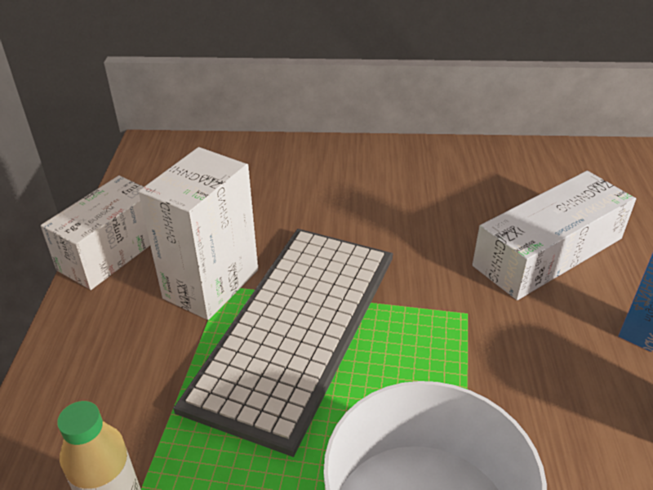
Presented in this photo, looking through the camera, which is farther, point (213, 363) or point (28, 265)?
point (28, 265)

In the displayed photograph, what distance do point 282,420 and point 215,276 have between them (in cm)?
18.9

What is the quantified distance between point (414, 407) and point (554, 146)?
0.600 m

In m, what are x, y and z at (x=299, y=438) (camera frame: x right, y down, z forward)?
(-0.025, 0.184, 0.644)

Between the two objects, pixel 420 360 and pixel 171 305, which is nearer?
pixel 420 360

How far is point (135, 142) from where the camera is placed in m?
1.065

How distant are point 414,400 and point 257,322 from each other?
0.223m

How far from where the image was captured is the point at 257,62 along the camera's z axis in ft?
3.339

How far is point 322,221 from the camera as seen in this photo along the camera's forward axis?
0.913 m

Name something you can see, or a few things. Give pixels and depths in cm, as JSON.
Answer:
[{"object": "bottle", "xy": [93, 451], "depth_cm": 51.1}, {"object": "box", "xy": [551, 233], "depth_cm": 78.9}]

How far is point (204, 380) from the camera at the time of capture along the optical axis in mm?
689

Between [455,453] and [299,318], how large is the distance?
0.733 feet

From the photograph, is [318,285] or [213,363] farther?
[318,285]

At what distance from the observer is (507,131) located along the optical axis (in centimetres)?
107.3

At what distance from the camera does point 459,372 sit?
717 millimetres

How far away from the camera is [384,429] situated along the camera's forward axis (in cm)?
61.9

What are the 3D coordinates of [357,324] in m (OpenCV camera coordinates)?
(0.035, 0.089, 0.757)

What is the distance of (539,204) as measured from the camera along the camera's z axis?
831mm
